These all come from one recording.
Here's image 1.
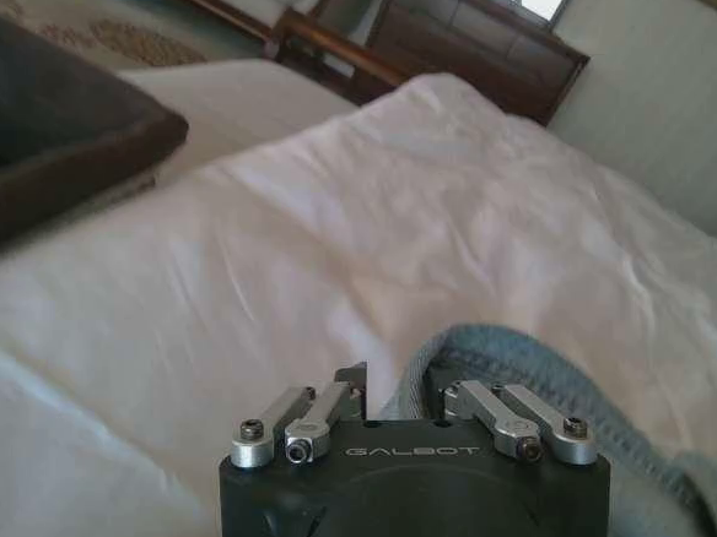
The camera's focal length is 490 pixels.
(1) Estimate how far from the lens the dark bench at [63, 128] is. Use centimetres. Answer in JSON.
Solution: {"value_cm": 38.7}
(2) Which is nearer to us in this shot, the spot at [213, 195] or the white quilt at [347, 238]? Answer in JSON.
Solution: {"value": "spot at [213, 195]"}
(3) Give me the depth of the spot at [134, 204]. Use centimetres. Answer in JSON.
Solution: {"value_cm": 30.5}
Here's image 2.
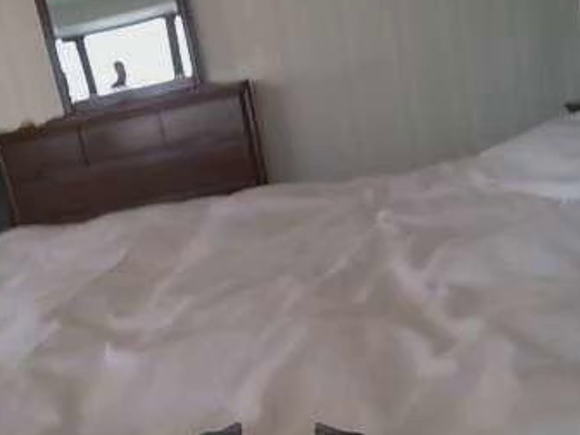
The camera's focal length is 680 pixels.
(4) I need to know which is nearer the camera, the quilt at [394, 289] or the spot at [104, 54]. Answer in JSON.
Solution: {"value": "quilt at [394, 289]"}
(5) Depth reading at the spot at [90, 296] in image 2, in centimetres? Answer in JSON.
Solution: {"value_cm": 79.0}
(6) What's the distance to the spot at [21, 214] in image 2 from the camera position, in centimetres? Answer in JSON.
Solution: {"value_cm": 298.6}
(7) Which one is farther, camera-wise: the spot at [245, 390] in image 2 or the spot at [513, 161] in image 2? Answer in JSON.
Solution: {"value": "spot at [513, 161] in image 2"}
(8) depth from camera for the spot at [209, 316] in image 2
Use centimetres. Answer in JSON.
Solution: {"value_cm": 64.8}
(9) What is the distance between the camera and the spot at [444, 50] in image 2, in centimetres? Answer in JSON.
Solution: {"value_cm": 333.8}
